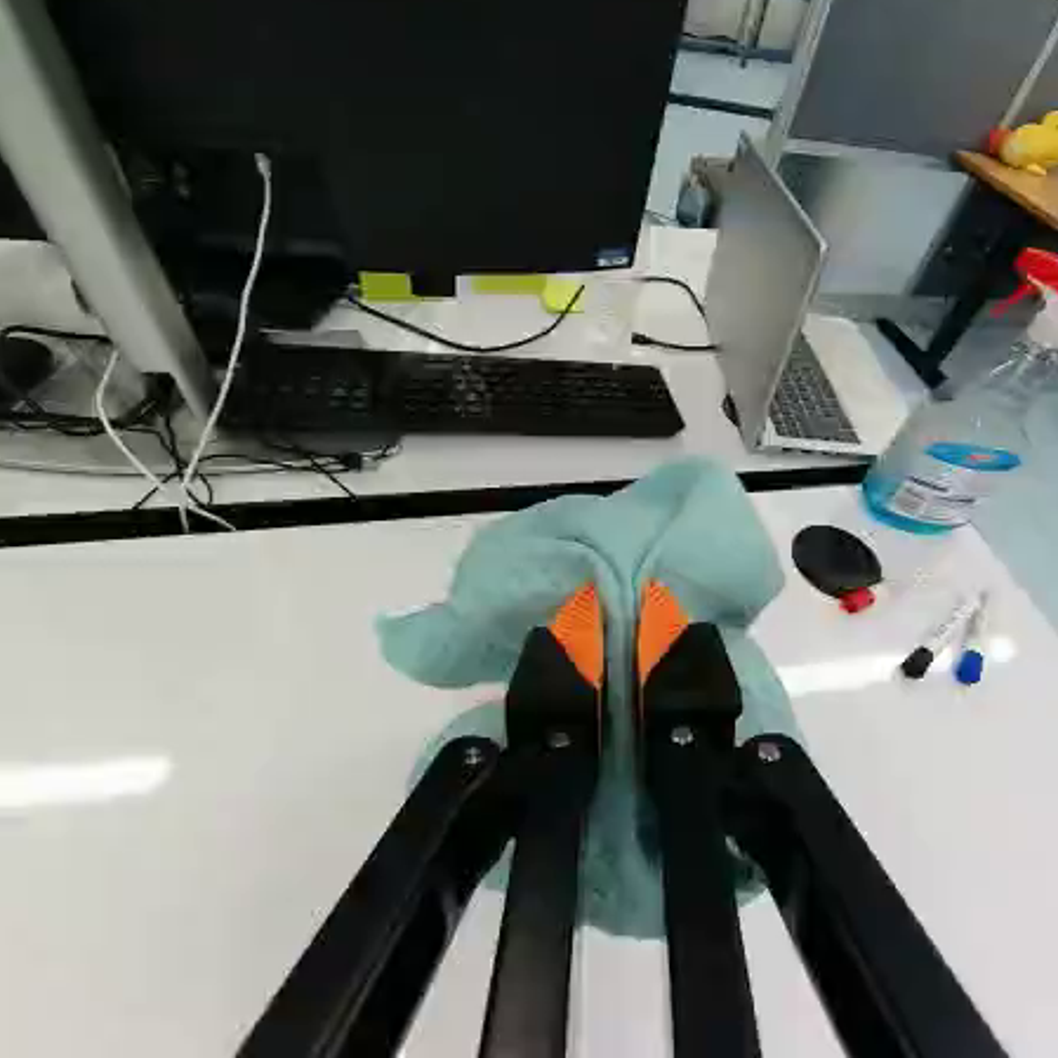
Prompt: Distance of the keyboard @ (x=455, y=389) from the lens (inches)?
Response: About 22.6 inches.

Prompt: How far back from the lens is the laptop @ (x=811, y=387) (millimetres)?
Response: About 690 millimetres from the camera.

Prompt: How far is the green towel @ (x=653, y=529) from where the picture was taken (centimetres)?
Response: Somewhere near 18.6 centimetres.

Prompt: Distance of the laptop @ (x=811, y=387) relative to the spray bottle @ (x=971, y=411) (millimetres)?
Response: Best guess: 224 millimetres.

